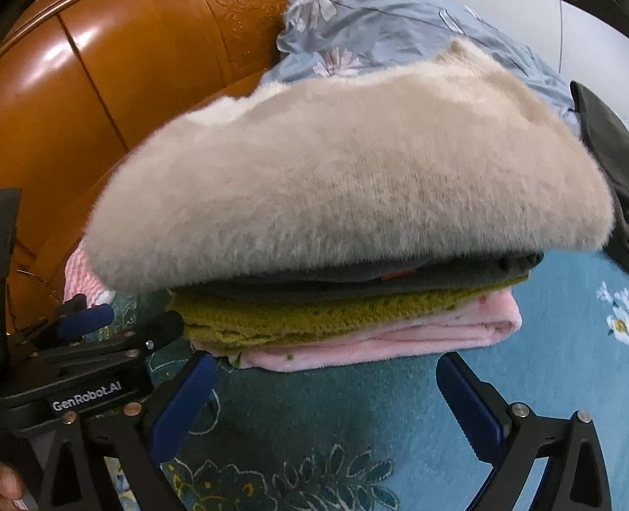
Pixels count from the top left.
Q1. For this image, determine the depth of the pink garment @ column 384, row 342. Report lengths in millimetres.
A1. 211

Q2. For this image, determine the depth of the surface at column 511, row 355. Report lengths in millimetres.
A2. 181

Q3. For this image, determine the depth of the surface at column 413, row 227. Report lengths in millimetres.
A3. 98

Q4. For this image, determine the depth of the surface at column 400, row 347. Report lengths in millimetres.
A4. 208

Q5. For this image, determine the depth of the olive knit @ column 319, row 316. Report lengths in millimetres.
A5. 174

Q6. For this image, determine the depth of the surface at column 392, row 113. Report lengths in millimetres.
A6. 112

Q7. Depth to the dark grey garment @ column 362, row 279, please. Report lengths in millimetres.
A7. 141

Q8. If you measured straight from the pink garment @ column 384, row 342 to the olive knit @ column 319, row 316 with a ruler, what would you get? Report lengths in millimetres.
A8. 75

